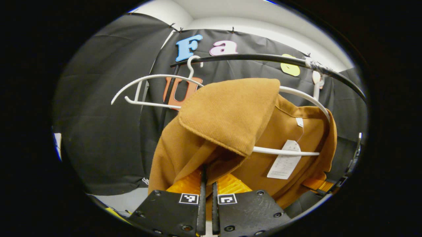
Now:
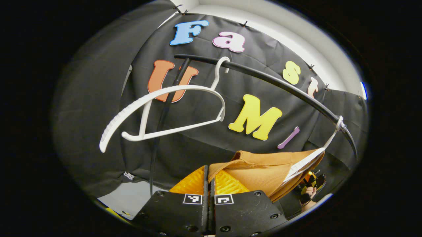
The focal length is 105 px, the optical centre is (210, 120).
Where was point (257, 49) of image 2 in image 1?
[250, 50]
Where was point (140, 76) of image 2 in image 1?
[156, 91]
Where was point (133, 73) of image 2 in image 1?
[150, 88]
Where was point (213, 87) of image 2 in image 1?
[190, 78]
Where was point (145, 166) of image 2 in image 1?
hidden
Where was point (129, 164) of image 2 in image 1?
[148, 170]
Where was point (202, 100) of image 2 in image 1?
hidden
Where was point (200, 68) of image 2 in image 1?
[203, 77]
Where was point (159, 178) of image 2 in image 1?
hidden
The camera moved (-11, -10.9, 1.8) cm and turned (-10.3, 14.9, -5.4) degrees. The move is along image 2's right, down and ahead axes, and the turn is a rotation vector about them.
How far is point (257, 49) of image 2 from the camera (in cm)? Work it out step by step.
Match in image 1: (250, 50)
Lens distortion: too large to triangulate
Depth by eye ≈ 51.0 cm
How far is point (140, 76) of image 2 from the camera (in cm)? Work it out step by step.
Match in image 1: (156, 91)
Lens distortion: too large to triangulate
Depth by eye ≈ 54.2 cm
